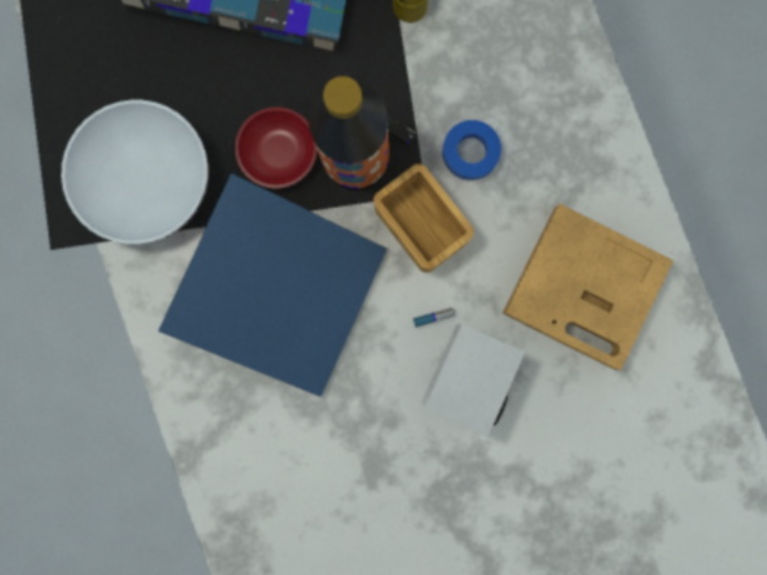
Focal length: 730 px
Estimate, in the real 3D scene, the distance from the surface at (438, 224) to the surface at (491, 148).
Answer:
roughly 0.10 m
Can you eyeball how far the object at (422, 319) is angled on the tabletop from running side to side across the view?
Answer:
roughly 16 degrees
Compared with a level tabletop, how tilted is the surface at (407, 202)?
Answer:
roughly 0 degrees
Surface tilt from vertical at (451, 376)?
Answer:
roughly 90 degrees
